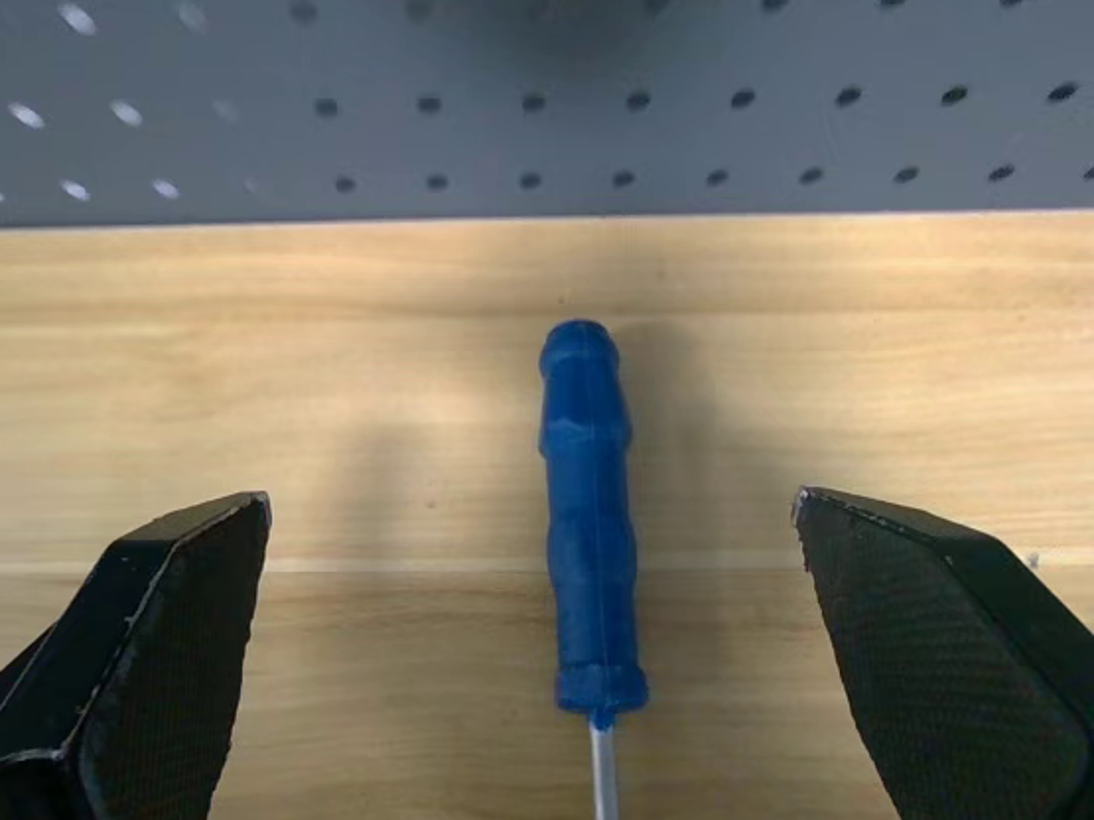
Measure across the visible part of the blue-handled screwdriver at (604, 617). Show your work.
True size ~ 1.5 cm
Opposite edges: (556, 621), (635, 616)
Size in pixels = sqrt((635 - 556)**2 + (621 - 616)**2) = 79 px
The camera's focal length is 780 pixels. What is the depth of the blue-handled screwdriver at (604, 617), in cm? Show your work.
Depth = focal length * true size / size in pixels = 780 * 1.5 / 79 = 14.8 cm
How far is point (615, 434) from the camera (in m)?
0.16
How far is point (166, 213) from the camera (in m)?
0.21
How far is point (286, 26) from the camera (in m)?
0.16
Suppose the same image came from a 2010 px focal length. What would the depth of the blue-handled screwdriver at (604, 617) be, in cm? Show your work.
Depth = focal length * true size / size in pixels = 2010 * 1.5 / 79 = 38.2 cm
